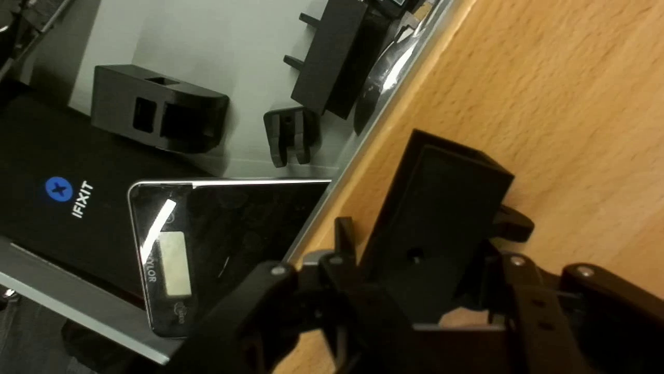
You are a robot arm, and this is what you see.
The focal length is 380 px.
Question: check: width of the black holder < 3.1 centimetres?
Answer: Nope.

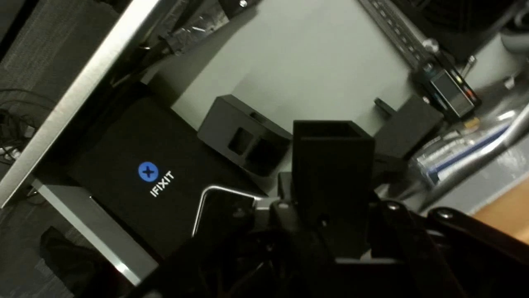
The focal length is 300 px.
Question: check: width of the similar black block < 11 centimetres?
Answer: Yep.

